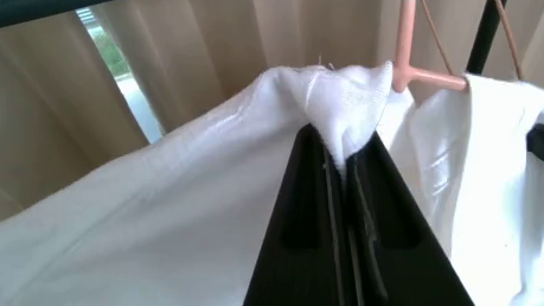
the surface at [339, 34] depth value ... 24.3 inches.
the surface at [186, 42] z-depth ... 22.4 inches.
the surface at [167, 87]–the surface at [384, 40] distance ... 14.6 inches.
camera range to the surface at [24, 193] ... 27.6 inches.
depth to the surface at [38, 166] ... 25.8 inches.
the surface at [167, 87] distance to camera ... 24.3 inches.
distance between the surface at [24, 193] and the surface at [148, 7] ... 16.4 inches.
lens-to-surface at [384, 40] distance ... 25.4 inches.
